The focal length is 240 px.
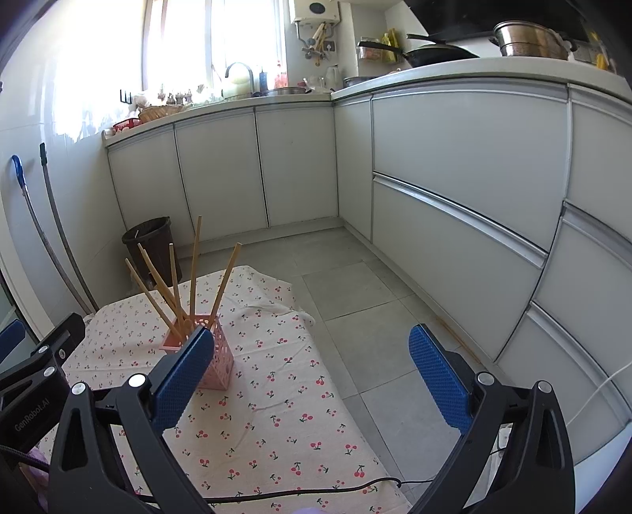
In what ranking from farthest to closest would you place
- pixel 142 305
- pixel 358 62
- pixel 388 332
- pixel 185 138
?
pixel 358 62 → pixel 185 138 → pixel 388 332 → pixel 142 305

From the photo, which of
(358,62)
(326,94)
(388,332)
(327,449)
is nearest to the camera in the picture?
(327,449)

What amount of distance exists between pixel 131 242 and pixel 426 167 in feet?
3.780

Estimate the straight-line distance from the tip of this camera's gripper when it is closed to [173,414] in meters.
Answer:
0.085

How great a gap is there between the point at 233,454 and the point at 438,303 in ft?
2.283

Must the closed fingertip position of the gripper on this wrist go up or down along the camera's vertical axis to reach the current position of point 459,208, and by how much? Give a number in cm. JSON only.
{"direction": "up", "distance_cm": 17.1}

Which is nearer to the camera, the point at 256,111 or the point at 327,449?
the point at 327,449

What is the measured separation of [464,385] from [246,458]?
0.300 metres

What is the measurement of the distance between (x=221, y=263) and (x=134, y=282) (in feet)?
1.539

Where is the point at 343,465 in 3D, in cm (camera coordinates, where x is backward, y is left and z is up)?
(-21.7, -3.9, -24.7)

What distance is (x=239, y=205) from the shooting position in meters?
1.204

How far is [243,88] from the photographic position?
48.37 inches

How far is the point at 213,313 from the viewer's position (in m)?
0.321

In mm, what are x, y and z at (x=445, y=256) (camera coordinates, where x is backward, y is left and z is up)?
(-627, -386, 16)

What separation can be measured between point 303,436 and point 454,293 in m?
0.570

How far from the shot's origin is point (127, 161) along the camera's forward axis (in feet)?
2.916

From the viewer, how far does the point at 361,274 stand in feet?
3.394

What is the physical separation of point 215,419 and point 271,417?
0.083 metres

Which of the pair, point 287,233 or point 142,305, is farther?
point 287,233

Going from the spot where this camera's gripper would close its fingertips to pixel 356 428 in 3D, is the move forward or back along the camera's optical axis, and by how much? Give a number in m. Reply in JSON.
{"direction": "forward", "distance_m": 0.138}

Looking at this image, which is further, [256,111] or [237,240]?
[237,240]

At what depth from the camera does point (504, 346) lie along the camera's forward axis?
1.421 ft

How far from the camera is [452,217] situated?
567mm

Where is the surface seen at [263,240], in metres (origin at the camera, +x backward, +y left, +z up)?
(-1.354, 0.273, 0.117)

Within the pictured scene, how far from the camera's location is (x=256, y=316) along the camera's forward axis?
469 millimetres

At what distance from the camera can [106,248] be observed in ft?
2.702

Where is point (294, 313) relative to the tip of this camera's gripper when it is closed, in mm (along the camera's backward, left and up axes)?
(-349, 36, -68)
